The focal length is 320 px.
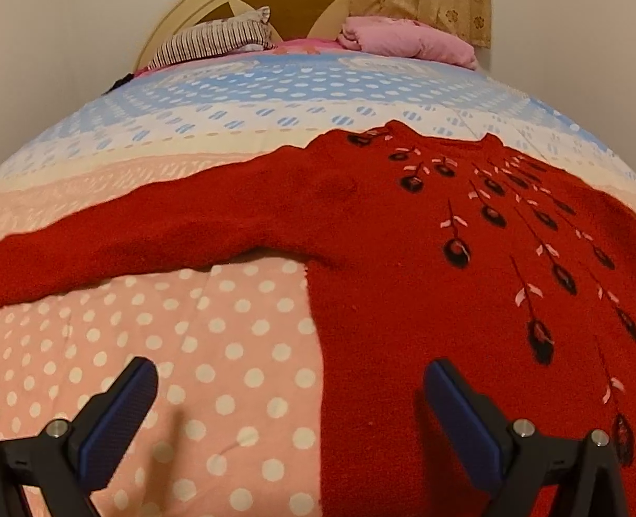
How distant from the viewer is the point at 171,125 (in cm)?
40.5

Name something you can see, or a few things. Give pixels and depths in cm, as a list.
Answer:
- bed [203, 340]: 14.9 cm
- red sweater [402, 288]: 16.9 cm

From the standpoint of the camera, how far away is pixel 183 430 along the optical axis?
0.11 m

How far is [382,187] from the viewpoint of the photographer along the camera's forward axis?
249 mm

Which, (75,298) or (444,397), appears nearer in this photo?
(444,397)

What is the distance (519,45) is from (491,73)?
0.998 feet

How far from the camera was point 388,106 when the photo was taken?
44.8 cm

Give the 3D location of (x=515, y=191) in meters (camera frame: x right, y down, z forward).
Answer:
(0.196, -0.067, 0.268)

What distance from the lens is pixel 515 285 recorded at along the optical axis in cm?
17.1

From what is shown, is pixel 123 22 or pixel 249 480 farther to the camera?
pixel 123 22

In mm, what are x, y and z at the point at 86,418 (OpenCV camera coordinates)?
(-61, 43, 61)

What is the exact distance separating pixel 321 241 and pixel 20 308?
0.22 meters

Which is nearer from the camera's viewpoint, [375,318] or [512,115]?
[375,318]

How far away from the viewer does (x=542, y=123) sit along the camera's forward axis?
0.51 meters

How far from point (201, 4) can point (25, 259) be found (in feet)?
5.92

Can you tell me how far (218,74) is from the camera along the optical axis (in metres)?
0.77

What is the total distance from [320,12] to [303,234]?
1709 mm

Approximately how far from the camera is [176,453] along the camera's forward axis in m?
0.11
